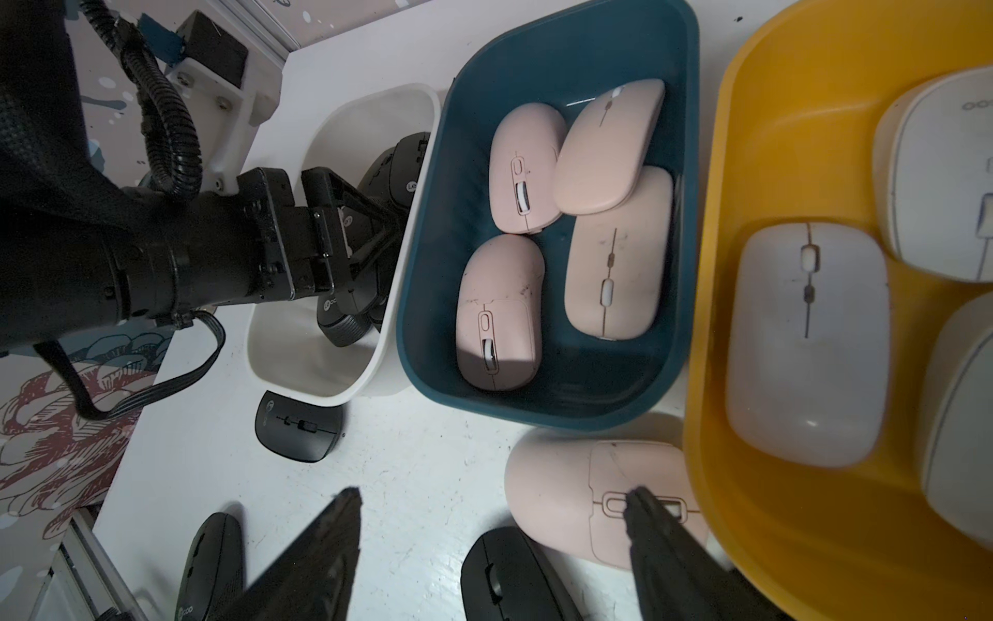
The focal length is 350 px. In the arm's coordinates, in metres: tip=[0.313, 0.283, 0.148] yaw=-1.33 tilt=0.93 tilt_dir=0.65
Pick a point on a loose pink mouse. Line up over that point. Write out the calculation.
Loose pink mouse: at (570, 493)
Spot straight below the gripper: (583, 480)
Offset right in the image: about -0.007 m
Offset up in the image: about -0.006 m
Image right, in the arm's axes = (cos(yaw), sin(yaw)) = (cos(-1.33), sin(-1.33)) = (0.238, -0.971)
Image up, in the arm's axes = (-sin(yaw), cos(yaw)) = (0.971, 0.238)
Move = offset right * image right + offset up * image up = -0.007 * (0.238, -0.971) + (-0.006) * (0.971, 0.238) = (-0.007, 0.005) m
Target = tip + move = (0.313, 0.283) + (-0.007, 0.005) = (0.306, 0.288) m
Length of the move = sqrt((-0.007)^2 + 0.005^2) = 0.009 m
Lined up to begin with (within 0.02 m)? 0.009 < 0.02, so yes
